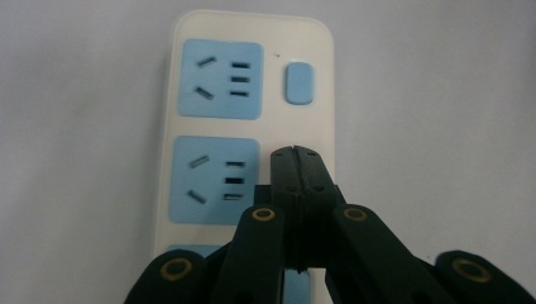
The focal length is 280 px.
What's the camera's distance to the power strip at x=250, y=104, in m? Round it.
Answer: approx. 0.12 m
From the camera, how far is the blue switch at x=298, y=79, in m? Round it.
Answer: approx. 0.12 m
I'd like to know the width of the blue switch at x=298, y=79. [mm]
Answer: approx. 12 mm
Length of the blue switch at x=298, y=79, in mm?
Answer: approx. 19 mm
